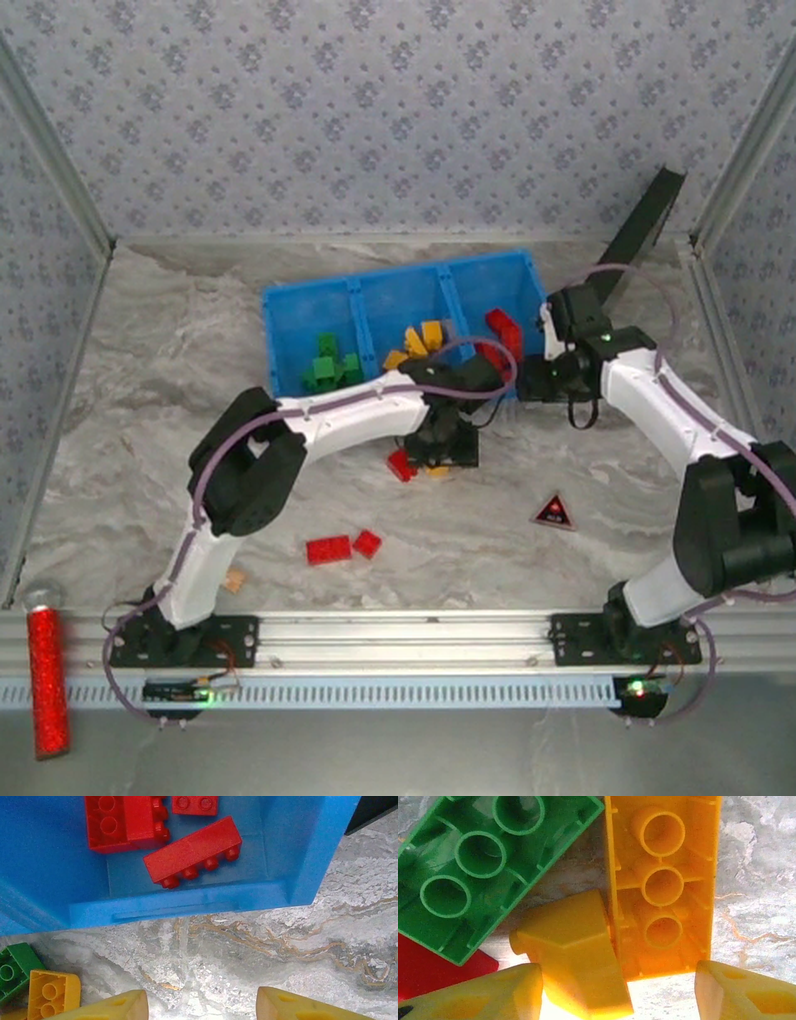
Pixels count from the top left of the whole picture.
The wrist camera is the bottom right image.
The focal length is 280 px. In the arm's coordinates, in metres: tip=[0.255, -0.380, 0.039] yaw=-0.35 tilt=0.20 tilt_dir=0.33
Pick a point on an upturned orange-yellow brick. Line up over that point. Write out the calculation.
Upturned orange-yellow brick: at (661, 873)
Going straight down, the gripper lands at: (617, 977)
Error right in the picture: about 0.016 m
Error up in the picture: about 0.031 m
Picture right, in the arm's axes = (cos(yaw), sin(yaw)) = (cos(-0.35), sin(-0.35)) = (0.939, -0.343)
Picture up, in the arm's axes = (-sin(yaw), cos(yaw)) = (0.343, 0.939)
Move = error right * picture right + error up * picture up = 0.016 * (0.939, -0.343) + 0.031 * (0.343, 0.939) = (0.026, 0.024) m
Target = tip + move = (0.255, -0.380) + (0.026, 0.024) = (0.281, -0.356) m
Length of the move = sqrt(0.026^2 + 0.024^2) = 0.035 m
Lined up already (within 0.02 m)? 0.035 >= 0.02, so no
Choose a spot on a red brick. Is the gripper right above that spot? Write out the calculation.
Red brick: at (422, 963)
Going straight down, the gripper lands at: (617, 977)
Error right in the picture: about -0.061 m
Error up in the picture: about 0.007 m
Picture right, in the arm's axes = (cos(yaw), sin(yaw)) = (cos(-0.35), sin(-0.35)) = (0.939, -0.343)
Picture up, in the arm's axes = (-sin(yaw), cos(yaw)) = (0.343, 0.939)
Move = error right * picture right + error up * picture up = -0.061 * (0.939, -0.343) + 0.007 * (0.343, 0.939) = (-0.055, 0.027) m
Target = tip + move = (0.255, -0.380) + (-0.055, 0.027) = (0.200, -0.353) m
Length of the move = sqrt((-0.055)^2 + 0.027^2) = 0.061 m
Lined up (within 0.02 m)? 0.061 >= 0.02, so no
